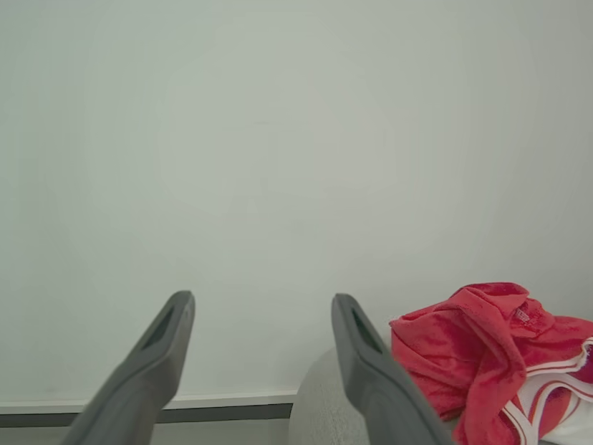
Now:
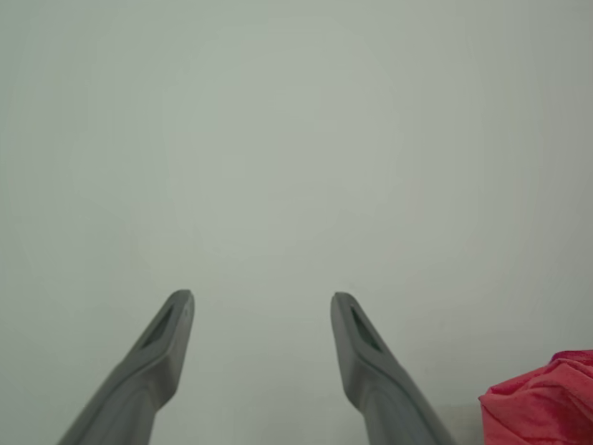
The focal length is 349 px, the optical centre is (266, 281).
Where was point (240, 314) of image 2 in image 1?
[178, 251]
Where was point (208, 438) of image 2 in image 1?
hidden
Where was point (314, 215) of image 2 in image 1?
[257, 149]
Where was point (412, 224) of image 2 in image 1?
[353, 166]
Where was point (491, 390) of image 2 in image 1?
[402, 317]
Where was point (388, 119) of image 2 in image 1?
[337, 51]
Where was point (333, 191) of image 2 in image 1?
[277, 125]
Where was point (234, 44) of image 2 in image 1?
out of view
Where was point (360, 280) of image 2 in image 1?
[300, 221]
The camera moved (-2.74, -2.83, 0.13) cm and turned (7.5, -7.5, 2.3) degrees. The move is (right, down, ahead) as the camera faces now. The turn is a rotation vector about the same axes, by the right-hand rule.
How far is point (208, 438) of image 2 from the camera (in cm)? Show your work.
Same point in image 1: hidden, so can't triangulate
Depth ≈ 73.9 cm
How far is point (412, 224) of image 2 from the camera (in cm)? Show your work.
Same point in image 1: (353, 166)
Lens distortion: small
Corrected for the turn = (353, 166) rotated by (-7.5, 7.5, -2.3) degrees = (396, 207)
Parallax in y = 207 − 224 = -17 px
Pixels from centre = 207 − 281 = -74 px
Depth = (focal length × move down − pixels from centre × move ahead) / parallax = (349 × (-2.83) − (-74) × 0.13) / (-17) = (-987.67 − (-9.62)) / (-17) = -978.05 / (-17) = 57.5 cm
